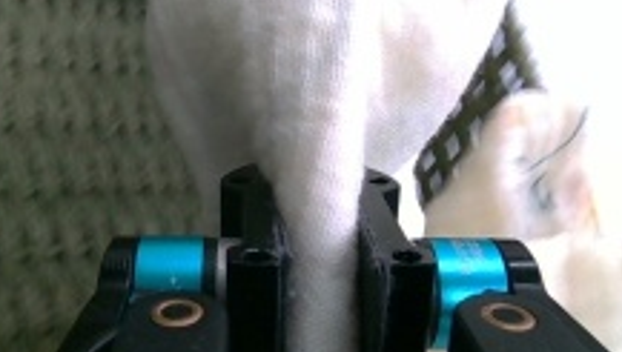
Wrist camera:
### Along the viewing direction, how far away is pixel (167, 281)? Use a full sentence.
The distance from the camera to pixel (167, 281) is 3.3 in.

### Distance of pixel (411, 78) from the lens? Use a full sentence.
The z-distance from the camera to pixel (411, 78) is 4.9 in.

### Okay, pixel (242, 67) versus pixel (32, 170): which one's closer to the camera? Use a full sentence.
Of pixel (242, 67) and pixel (32, 170), the one in front from the camera's view is pixel (242, 67).

### Estimate the real-world distance between pixel (614, 224) and pixel (32, 170). Use a full sentence.
Pixel (32, 170) lies at a distance from pixel (614, 224) of about 15.5 in.

